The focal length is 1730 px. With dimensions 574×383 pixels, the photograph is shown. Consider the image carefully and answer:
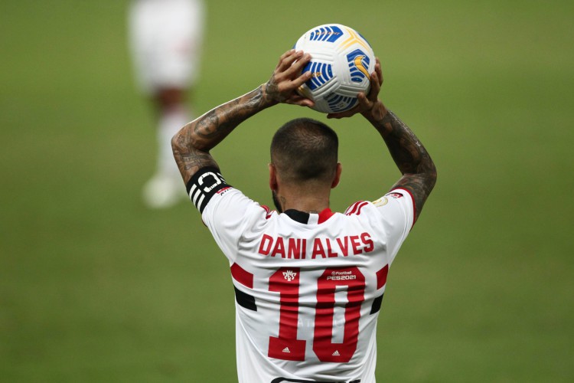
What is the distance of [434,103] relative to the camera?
108 ft

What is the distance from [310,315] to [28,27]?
39214 mm

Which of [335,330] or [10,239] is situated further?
[10,239]

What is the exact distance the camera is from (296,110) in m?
31.4

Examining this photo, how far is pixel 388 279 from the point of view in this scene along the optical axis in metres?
17.3

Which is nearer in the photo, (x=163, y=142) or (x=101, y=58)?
(x=163, y=142)

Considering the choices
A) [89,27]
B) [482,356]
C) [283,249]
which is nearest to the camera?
[283,249]

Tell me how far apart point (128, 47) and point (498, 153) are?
61.8 feet

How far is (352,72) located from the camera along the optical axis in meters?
7.91

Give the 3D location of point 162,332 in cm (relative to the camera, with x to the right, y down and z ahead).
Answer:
(-109, 123, 1508)

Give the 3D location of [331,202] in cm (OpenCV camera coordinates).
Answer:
(54, 13, 2100)

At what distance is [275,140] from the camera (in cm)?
761

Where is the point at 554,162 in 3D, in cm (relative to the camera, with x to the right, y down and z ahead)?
(388, -43, 2505)

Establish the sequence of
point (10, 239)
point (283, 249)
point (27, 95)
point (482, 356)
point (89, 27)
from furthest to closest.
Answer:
point (89, 27), point (27, 95), point (10, 239), point (482, 356), point (283, 249)

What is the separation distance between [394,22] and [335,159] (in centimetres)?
3735

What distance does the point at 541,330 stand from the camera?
14.9m

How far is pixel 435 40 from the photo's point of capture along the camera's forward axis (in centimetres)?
4209

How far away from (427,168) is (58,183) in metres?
15.9

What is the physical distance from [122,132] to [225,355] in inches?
637

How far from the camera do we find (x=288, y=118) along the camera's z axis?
99.2 feet

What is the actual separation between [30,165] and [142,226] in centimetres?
560

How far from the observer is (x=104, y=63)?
133 ft

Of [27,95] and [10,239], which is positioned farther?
[27,95]
